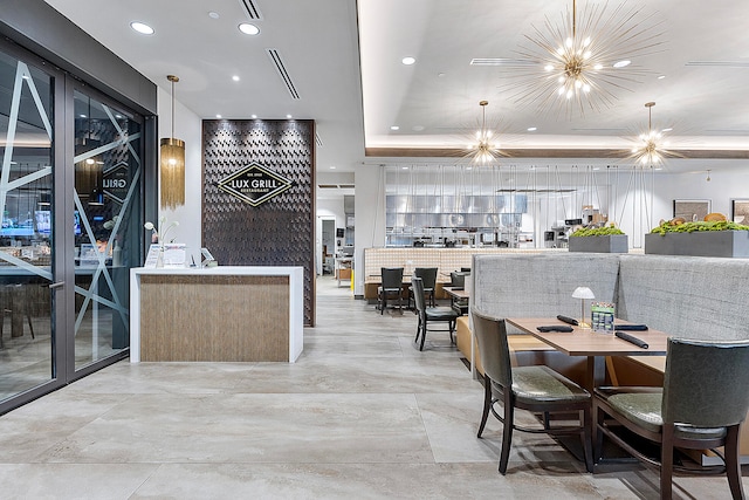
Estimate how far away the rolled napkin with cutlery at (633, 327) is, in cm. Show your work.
Edges: (614, 327), (648, 327)
Real span ≈ 24.1 cm
Span in pixels = 648 − 614 = 34 px
Focal length ≈ 400 px
Depth = focal length × real span / span in pixels = 400 × 24.1 / 34 = 283.5 cm
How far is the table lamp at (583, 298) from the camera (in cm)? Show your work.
Edges: (578, 286), (589, 326)
Real span ≈ 29.2 cm
Span in pixels = √((589 − 578)² + (326 − 286)²) = 41 px
Depth = focal length × real span / span in pixels = 400 × 29.2 / 41 = 284.9 cm
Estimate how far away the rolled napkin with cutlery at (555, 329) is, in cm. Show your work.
Edges: (536, 329), (573, 329)
Real span ≈ 26.3 cm
Span in pixels = 573 − 536 = 37 px
Depth = focal length × real span / span in pixels = 400 × 26.3 / 37 = 284.3 cm
